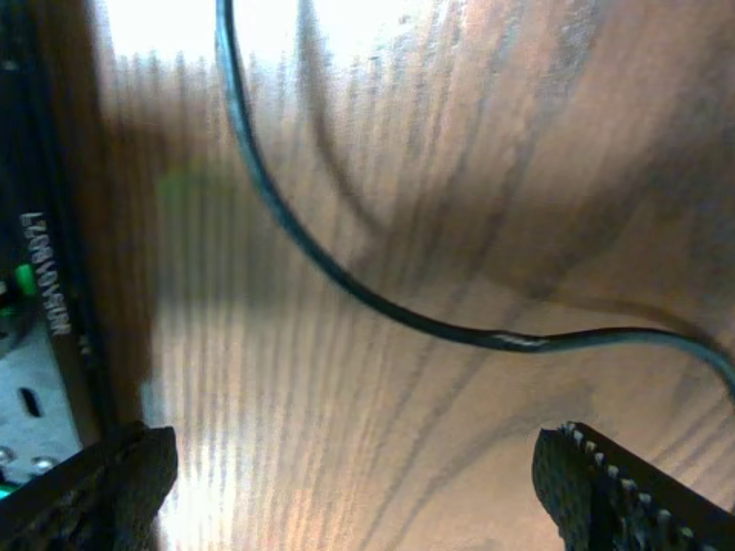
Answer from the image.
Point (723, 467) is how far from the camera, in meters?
0.176 m
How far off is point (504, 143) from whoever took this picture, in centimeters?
12.8 cm
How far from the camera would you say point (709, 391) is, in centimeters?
15.9 cm
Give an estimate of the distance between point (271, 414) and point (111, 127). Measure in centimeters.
11.9 cm
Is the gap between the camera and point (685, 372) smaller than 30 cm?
Yes
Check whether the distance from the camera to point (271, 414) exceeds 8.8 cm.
Yes
